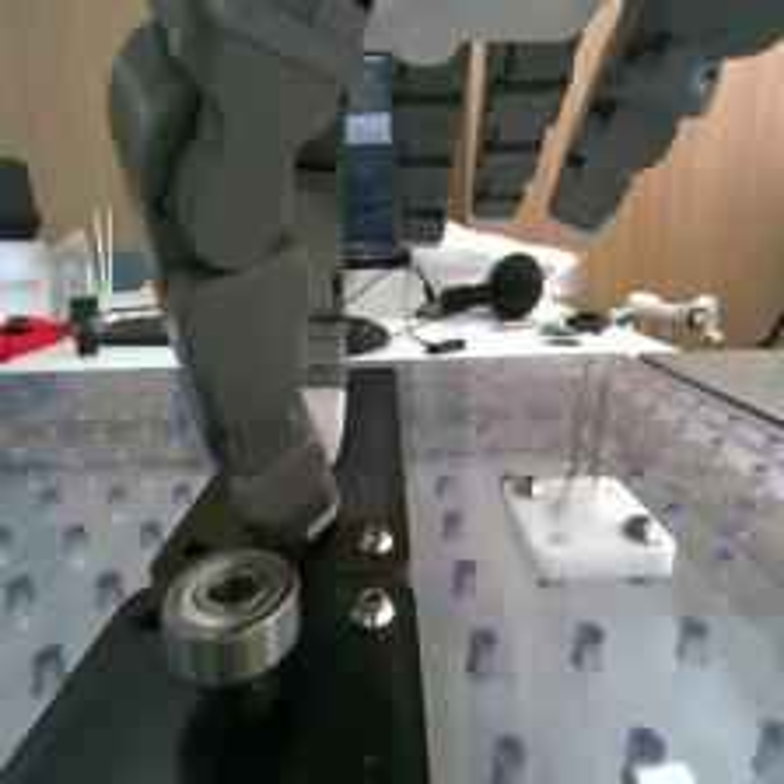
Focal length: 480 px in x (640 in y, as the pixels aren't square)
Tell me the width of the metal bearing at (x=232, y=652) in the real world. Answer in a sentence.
I'd put it at 2.5 centimetres.

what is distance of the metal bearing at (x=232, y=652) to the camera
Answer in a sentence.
The metal bearing at (x=232, y=652) sits about 7.8 centimetres away.

